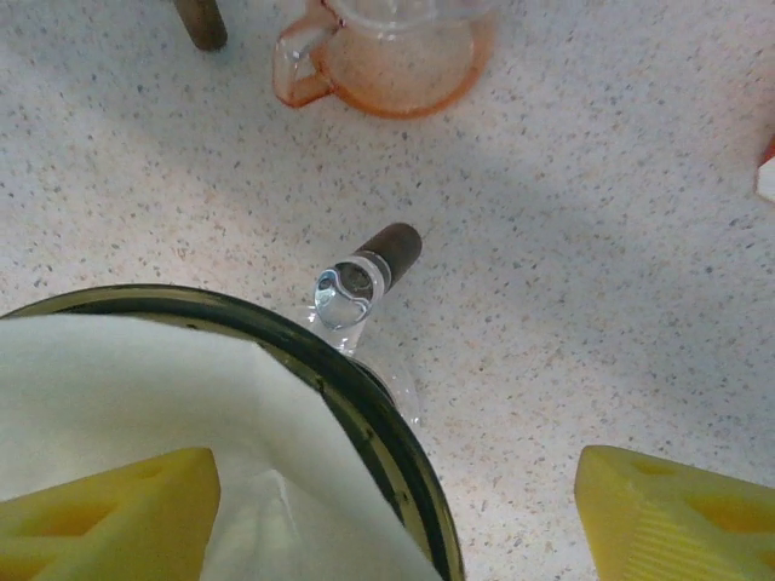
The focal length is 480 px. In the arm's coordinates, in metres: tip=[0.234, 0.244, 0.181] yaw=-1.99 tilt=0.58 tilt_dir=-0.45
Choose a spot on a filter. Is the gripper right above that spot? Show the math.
Filter: at (147, 387)
Spot straight below the gripper: (394, 451)
Gap right in the image ≈ -0.053 m
Gap up in the image ≈ 0.016 m
Image right, in the arm's axes = (cos(yaw), sin(yaw)) = (cos(-1.99), sin(-1.99)) = (-0.407, -0.913)
Image up, in the arm's axes = (-sin(yaw), cos(yaw)) = (0.913, -0.407)
Move = gap right * image right + gap up * image up = -0.053 * (-0.407, -0.913) + 0.016 * (0.913, -0.407) = (0.036, 0.042) m
Goal = tip + move = (0.234, 0.244) + (0.036, 0.042) = (0.270, 0.286) m
Distance to move = sqrt(0.036^2 + 0.042^2) = 0.055 m
Lined up (within 0.02 m)? 0.055 >= 0.02, so no
